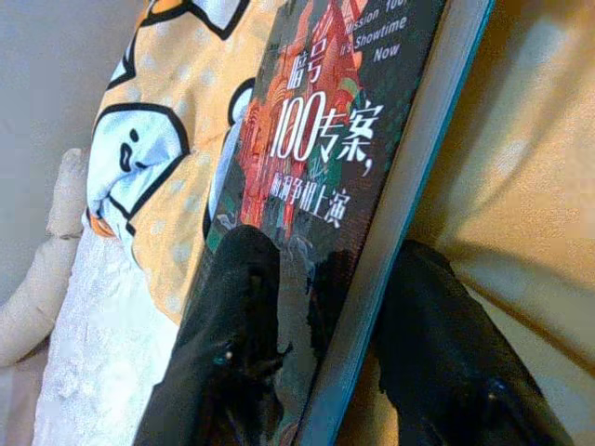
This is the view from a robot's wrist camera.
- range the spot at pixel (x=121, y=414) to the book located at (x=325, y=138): 382 millimeters
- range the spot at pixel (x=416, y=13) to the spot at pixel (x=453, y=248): 53 millimeters
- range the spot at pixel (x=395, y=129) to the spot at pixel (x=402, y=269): 31 millimeters
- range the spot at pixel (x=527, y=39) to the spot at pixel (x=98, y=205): 323 millimeters
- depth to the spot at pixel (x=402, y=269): 84 millimeters
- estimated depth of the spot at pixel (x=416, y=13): 80 millimeters
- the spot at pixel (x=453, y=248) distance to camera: 89 millimeters
